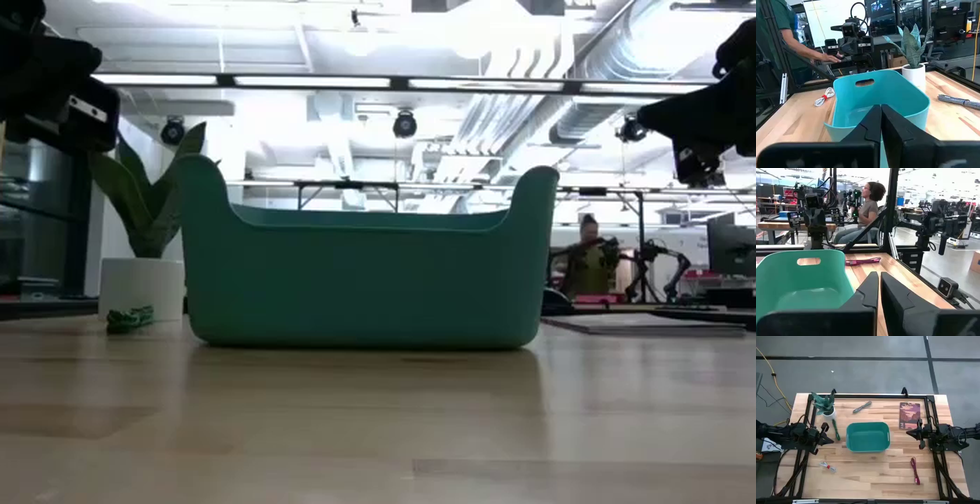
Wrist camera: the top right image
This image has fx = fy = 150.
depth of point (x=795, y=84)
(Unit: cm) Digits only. 75.2
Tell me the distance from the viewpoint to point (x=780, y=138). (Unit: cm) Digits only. 41.8
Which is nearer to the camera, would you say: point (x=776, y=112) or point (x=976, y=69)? point (x=776, y=112)
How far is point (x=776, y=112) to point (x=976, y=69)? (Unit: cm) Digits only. 368.2
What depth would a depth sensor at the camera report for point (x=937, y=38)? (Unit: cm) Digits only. 225.9
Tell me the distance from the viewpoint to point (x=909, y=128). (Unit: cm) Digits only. 6.9
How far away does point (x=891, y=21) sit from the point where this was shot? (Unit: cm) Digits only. 131.4
